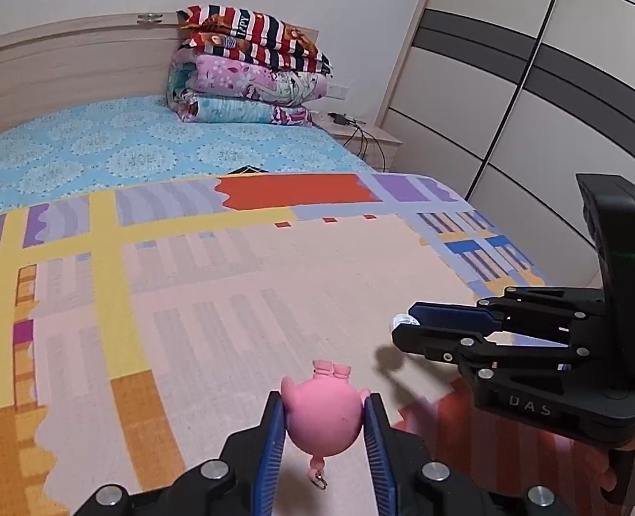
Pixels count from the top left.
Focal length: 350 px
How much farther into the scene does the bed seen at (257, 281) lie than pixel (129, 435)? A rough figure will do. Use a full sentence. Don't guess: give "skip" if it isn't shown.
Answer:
The bed seen at (257, 281) is farther from the camera than pixel (129, 435) by 4 inches.
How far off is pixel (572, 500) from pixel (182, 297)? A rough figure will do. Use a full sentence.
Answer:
distance from pixel (182, 297) to pixel (572, 500) is roughly 12 inches
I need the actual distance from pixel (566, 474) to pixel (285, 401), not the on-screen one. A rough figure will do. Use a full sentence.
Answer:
A string stretched from pixel (566, 474) to pixel (285, 401) would measure 9 inches.
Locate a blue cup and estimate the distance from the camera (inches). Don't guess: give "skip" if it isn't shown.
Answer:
skip
